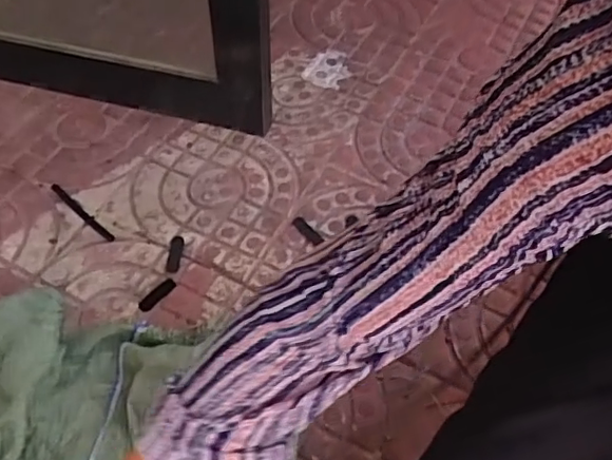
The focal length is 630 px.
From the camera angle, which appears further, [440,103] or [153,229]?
[440,103]

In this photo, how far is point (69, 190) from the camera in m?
0.945

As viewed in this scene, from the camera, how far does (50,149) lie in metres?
1.002

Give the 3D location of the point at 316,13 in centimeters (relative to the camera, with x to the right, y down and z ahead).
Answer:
(2.1, -45.0, 130.2)

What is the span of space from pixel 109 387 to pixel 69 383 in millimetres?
61

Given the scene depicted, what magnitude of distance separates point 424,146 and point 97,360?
61.3cm

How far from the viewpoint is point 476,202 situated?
0.866 feet

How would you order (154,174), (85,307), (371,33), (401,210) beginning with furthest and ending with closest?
(371,33)
(154,174)
(85,307)
(401,210)

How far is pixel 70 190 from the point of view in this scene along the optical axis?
94.5 centimetres

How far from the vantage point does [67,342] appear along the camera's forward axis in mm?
786

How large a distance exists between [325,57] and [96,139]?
452 mm

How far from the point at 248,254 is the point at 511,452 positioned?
52.8cm

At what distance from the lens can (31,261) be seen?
0.860m

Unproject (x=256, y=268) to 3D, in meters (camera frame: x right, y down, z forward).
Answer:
(-0.068, 0.053, 0.867)

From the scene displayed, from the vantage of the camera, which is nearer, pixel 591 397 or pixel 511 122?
pixel 511 122

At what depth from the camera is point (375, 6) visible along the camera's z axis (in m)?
1.310

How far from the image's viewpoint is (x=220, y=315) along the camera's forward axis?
0.822 meters

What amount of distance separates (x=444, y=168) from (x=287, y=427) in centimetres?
18.9

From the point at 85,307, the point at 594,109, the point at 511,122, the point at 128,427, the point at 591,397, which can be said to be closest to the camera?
the point at 594,109

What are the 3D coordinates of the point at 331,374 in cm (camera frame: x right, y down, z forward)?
(1.5, 8.3, 36.3)

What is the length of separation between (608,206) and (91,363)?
0.655m

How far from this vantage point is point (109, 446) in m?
0.702

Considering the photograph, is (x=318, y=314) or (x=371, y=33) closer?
(x=318, y=314)
